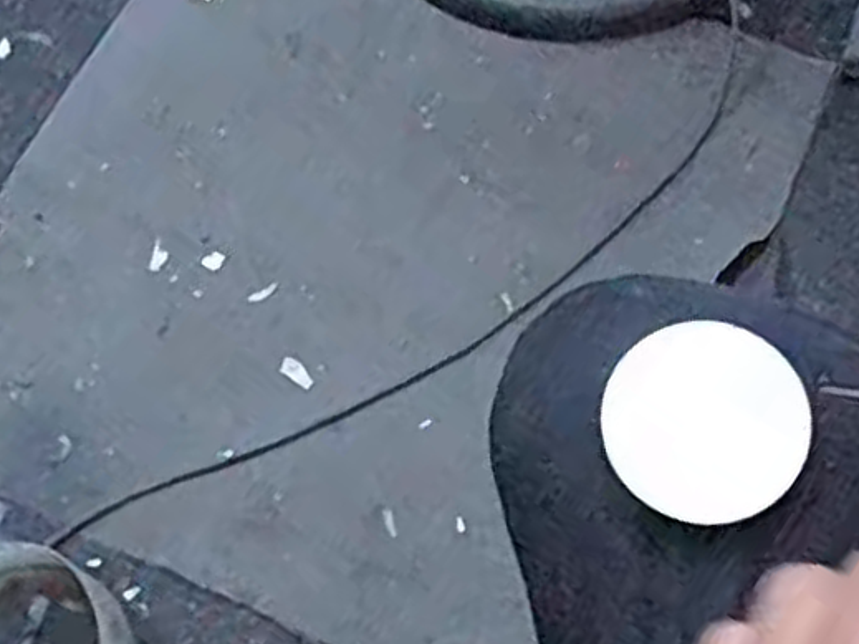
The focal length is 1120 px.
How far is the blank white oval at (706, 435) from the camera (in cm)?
32.0
